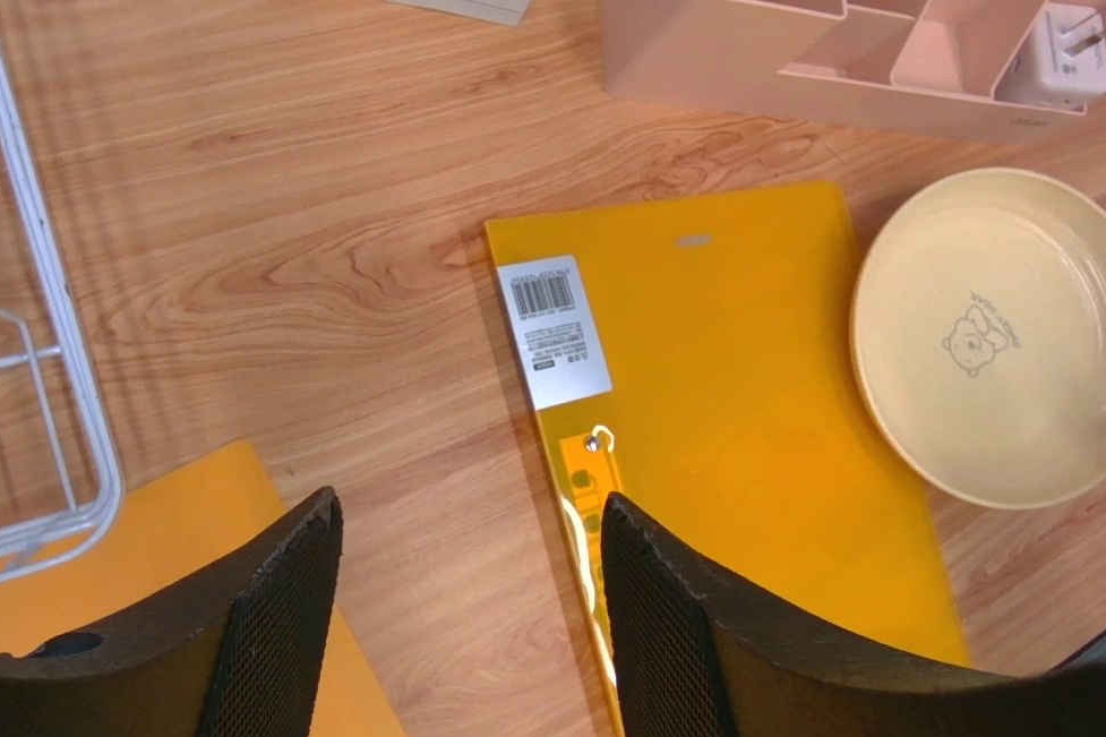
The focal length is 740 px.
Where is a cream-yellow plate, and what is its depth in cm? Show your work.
Location: (1003, 320)
Endpoints: (1007, 169), (1007, 507)
Span in pixels = 507 - 169 = 338 px
Real span ~ 20.7 cm
Distance = focal length * real span / span in pixels = 740 * 20.7 / 338 = 45.3 cm
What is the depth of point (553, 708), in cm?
35.2
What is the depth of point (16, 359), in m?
0.30
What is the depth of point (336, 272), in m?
0.35
